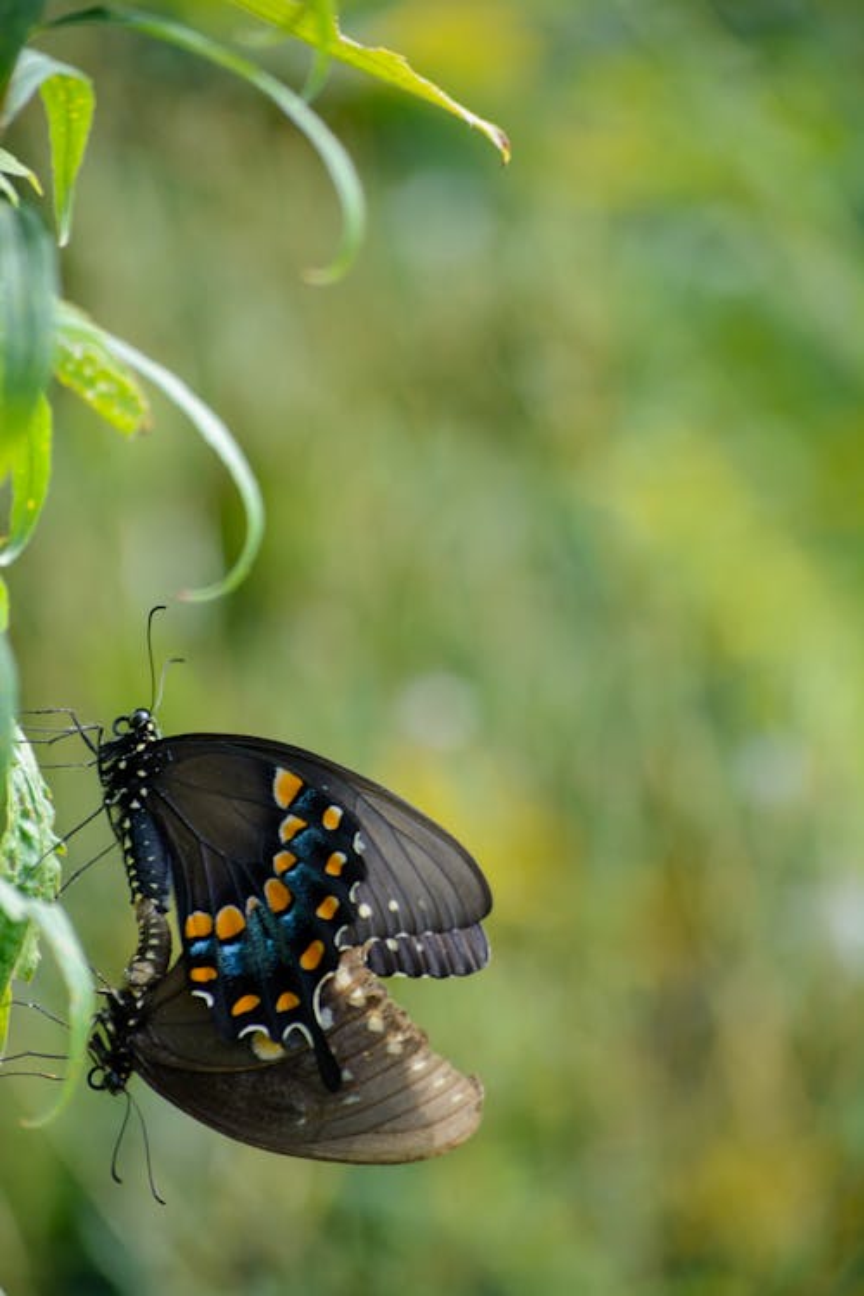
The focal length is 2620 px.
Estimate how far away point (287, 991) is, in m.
0.405
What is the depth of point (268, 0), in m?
0.324
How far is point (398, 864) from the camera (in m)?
0.423
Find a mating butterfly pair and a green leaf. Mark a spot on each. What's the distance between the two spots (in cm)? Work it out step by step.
Mating butterfly pair: pixel (285, 946), depth ≈ 41.5 cm
Green leaf: pixel (279, 97), depth ≈ 32.5 cm
Offset across the image ≈ 11.6 cm
Depth offset = 41.5 - 32.5 = 9.0 cm
Straight-line distance = sqrt(offset across the image^2 + depth offset^2) = sqrt(11.6^2 + 9.0^2) = 14.7 cm
